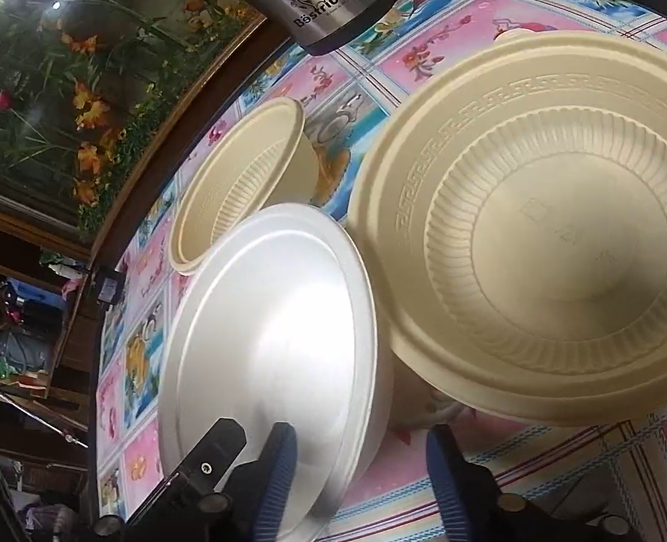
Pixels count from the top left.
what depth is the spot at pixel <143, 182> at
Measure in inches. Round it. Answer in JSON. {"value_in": 46}
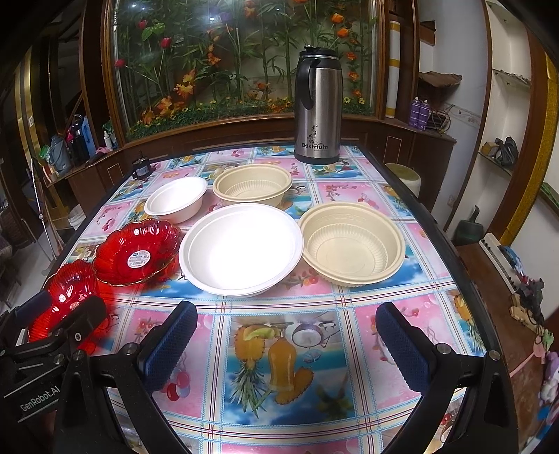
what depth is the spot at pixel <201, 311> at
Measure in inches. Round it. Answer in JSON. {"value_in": 9}
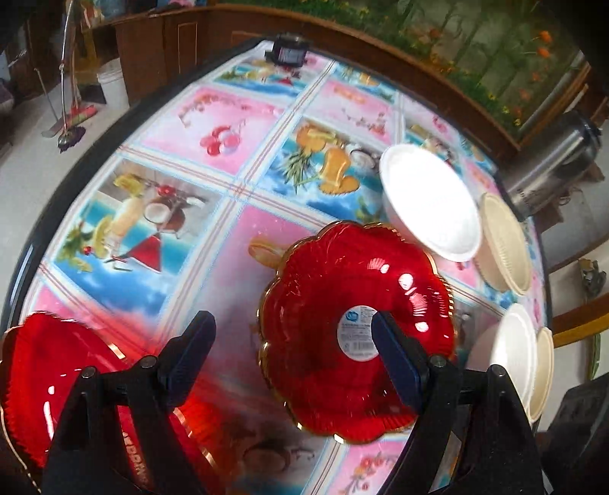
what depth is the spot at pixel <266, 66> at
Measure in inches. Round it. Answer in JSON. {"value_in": 12}
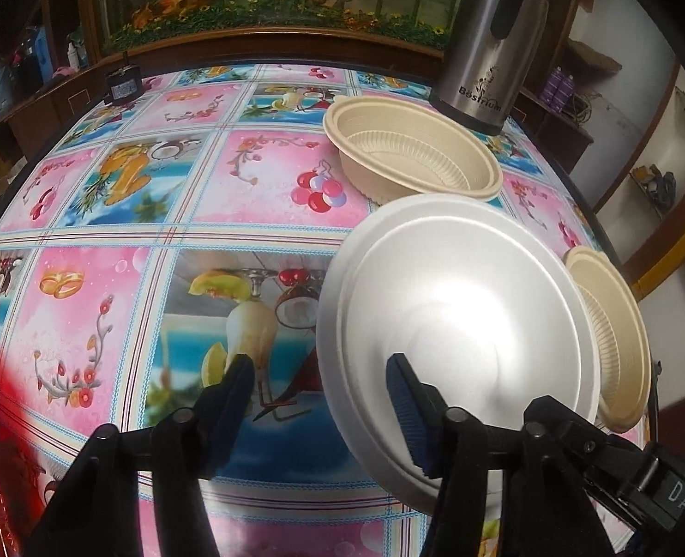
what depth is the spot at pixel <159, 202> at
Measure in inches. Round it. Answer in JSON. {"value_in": 7}
